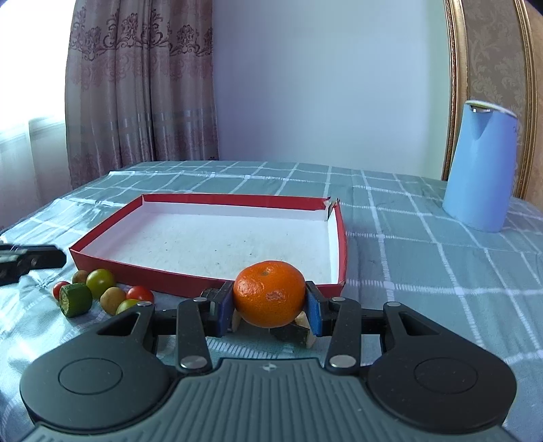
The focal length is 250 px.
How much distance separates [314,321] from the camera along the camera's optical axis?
104mm

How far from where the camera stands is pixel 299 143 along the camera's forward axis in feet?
4.077

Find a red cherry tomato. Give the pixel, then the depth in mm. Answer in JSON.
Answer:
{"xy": [139, 294], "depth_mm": 210}

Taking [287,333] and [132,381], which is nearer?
[132,381]

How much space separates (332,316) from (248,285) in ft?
0.159

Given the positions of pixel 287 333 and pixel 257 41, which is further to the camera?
pixel 257 41

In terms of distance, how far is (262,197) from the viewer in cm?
38.8

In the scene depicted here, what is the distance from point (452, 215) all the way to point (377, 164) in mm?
742

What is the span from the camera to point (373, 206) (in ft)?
1.449

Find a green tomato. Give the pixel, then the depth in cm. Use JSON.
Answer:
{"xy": [100, 283], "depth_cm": 21.7}

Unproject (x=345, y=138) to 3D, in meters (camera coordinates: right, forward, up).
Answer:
(0.359, 1.113, 0.419)

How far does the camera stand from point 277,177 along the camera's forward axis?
59.6cm

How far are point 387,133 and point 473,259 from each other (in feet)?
2.921

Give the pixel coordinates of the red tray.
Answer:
(210, 276)

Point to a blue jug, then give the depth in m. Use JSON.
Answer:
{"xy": [479, 167], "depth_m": 0.339}

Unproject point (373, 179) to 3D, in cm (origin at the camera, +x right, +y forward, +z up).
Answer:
(26.3, 60.0, 12.2)

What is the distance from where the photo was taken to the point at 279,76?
3.724ft

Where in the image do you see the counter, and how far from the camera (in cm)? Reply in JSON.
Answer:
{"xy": [424, 272], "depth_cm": 26.6}

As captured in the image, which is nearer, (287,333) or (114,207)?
(287,333)

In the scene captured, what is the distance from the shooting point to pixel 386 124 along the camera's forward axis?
0.985 metres

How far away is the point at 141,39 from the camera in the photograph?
82.3 cm

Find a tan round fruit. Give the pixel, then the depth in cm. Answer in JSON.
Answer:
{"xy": [113, 299], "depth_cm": 20.1}

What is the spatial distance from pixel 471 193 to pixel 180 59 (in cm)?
142.7
